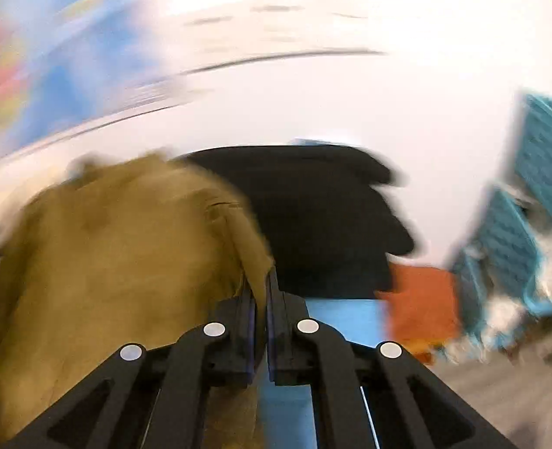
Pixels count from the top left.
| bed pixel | No bed visible |
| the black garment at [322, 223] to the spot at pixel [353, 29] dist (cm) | 25 |
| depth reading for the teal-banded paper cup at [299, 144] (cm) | Not in this picture |
